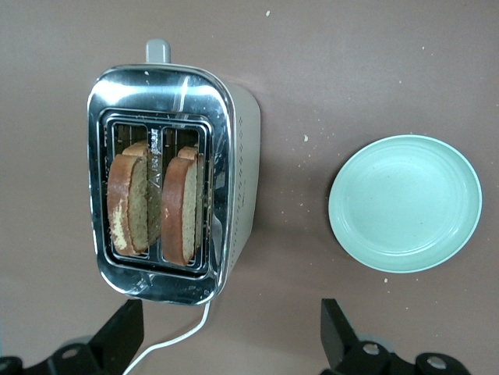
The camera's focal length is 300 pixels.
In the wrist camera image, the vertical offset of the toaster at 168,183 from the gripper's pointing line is 2.4 inches up.
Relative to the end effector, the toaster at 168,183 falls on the left.
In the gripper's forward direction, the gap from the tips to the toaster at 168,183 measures 3.7 inches.
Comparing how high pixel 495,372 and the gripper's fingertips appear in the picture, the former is lower.
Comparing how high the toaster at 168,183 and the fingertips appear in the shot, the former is higher.
